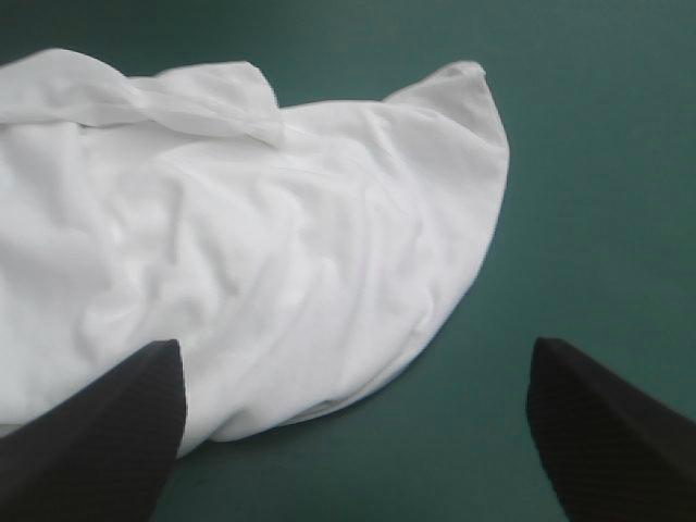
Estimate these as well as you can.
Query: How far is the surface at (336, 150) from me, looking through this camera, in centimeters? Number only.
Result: 35.1
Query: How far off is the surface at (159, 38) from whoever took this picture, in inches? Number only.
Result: 17.0
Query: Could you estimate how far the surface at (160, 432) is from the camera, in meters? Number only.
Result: 0.108
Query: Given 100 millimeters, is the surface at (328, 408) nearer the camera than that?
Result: nope
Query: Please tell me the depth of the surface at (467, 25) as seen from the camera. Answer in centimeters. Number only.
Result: 45.3
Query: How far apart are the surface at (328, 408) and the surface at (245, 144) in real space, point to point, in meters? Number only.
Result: 0.175
